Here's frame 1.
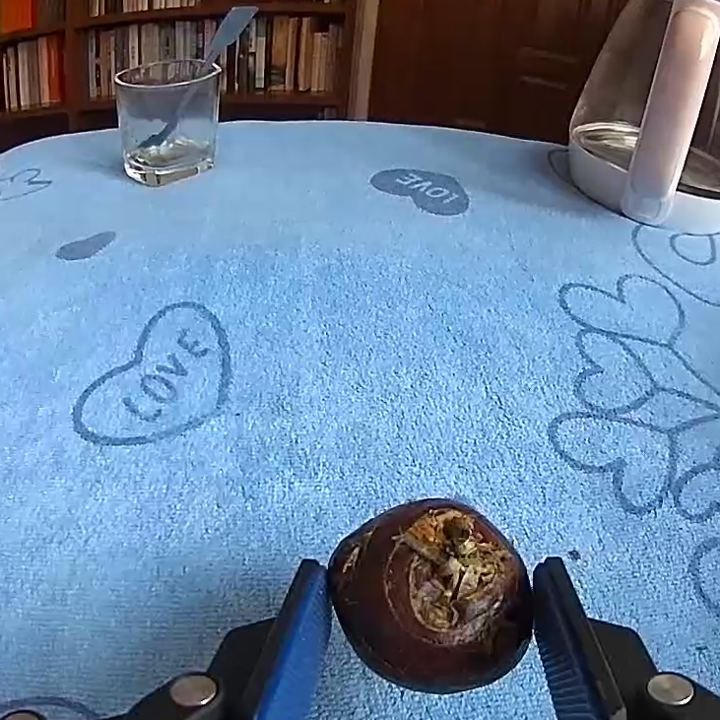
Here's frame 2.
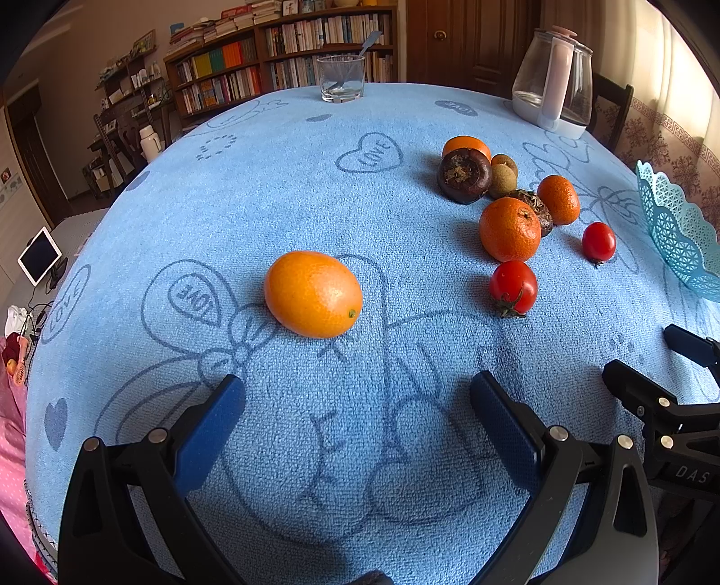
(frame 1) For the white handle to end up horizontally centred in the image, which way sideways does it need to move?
left
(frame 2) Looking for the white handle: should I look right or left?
right
